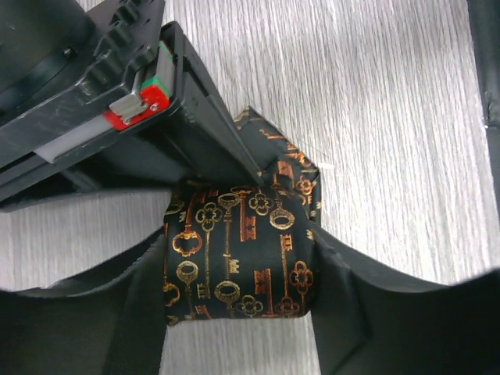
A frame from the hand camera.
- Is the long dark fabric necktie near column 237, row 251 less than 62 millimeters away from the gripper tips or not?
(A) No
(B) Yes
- (B) Yes
